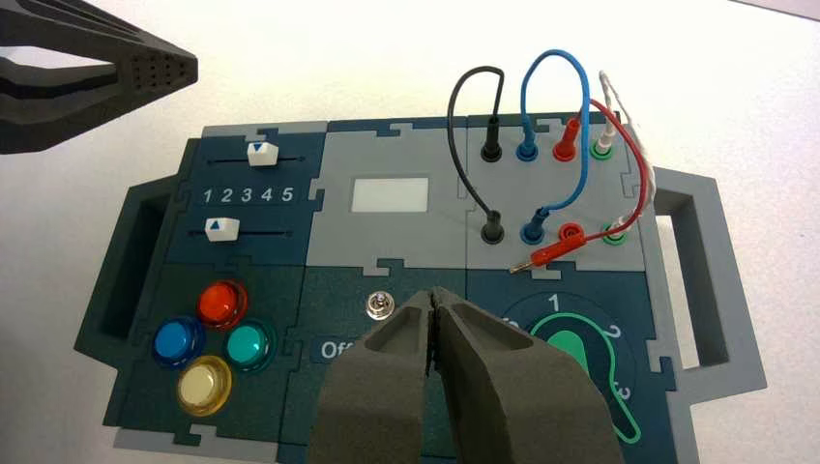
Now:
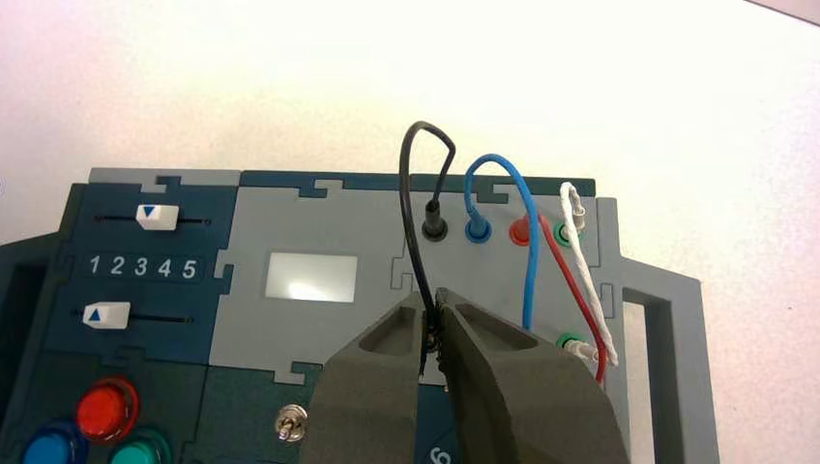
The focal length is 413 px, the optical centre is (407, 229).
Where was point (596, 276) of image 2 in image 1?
[628, 180]
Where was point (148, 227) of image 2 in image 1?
[253, 163]
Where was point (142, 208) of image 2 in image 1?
[252, 145]
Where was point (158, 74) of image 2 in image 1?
[237, 78]
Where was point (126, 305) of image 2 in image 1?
[236, 222]
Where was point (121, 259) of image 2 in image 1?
[230, 190]
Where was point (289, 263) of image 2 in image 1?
[371, 185]
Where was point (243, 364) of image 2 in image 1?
[335, 263]
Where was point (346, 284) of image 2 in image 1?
[420, 198]
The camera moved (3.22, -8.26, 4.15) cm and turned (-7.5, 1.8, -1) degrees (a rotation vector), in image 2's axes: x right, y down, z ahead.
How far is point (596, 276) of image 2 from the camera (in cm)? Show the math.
Same point in image 1: (628, 180)
Lens distortion: small
Corrected for the turn = (628, 180) rotated by (7.5, -1.8, 1) degrees = (618, 129)
Disparity in y = 129 − 276 = -147 px
Pixels from centre = 129 − 229 = -100 px
Depth = (focal length × move down − pixels from centre × move ahead) ÷ disparity = (413 × (-8.26) − (-100) × 4.15) ÷ (-147) = (-3411.38 − (-415)) ÷ (-147) = -2996.38 ÷ (-147) = 20.4 cm
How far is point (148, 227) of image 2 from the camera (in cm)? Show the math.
Same point in image 1: (253, 163)
Lens distortion: small
Corrected for the turn = (253, 163) rotated by (7.5, -1.8, 1) degrees = (235, 102)
Disparity in y = 102 − 227 = -125 px
Pixels from centre = 102 − 229 = -127 px
Depth = (focal length × move down − pixels from centre × move ahead) ÷ disparity = (413 × (-8.26) − (-127) × 4.15) ÷ (-125) = (-3411.38 − (-527.05)) ÷ (-125) = -2884.33 ÷ (-125) = 23.1 cm
